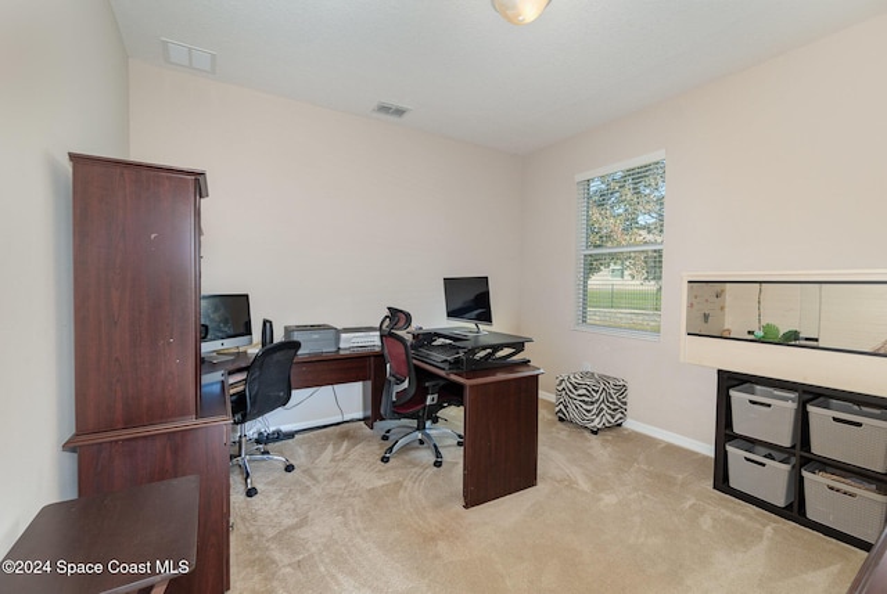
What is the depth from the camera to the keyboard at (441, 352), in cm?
269.9
